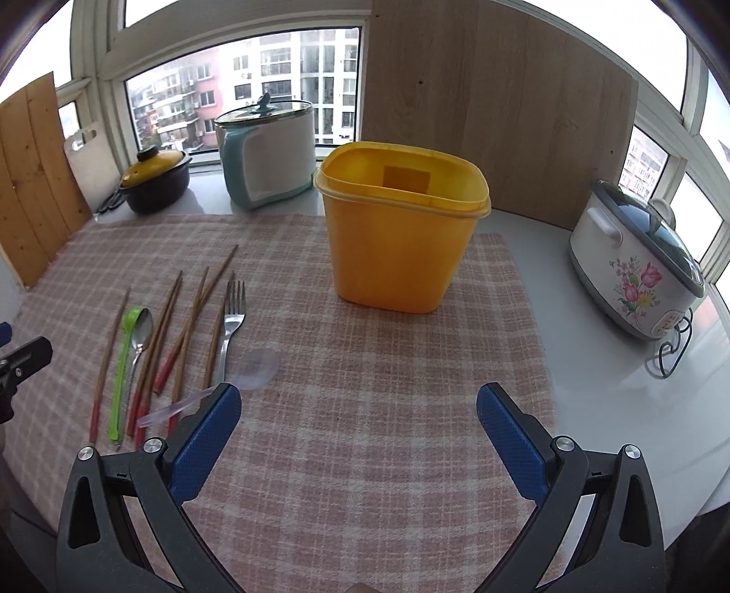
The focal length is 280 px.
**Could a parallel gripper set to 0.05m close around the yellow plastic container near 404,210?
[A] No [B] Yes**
[A]

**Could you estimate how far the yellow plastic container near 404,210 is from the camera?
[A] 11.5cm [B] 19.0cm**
[B]

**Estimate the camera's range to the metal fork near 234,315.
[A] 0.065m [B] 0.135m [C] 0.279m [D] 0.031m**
[C]

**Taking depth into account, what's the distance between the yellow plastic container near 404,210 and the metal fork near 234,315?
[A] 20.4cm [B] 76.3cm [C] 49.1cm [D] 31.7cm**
[A]

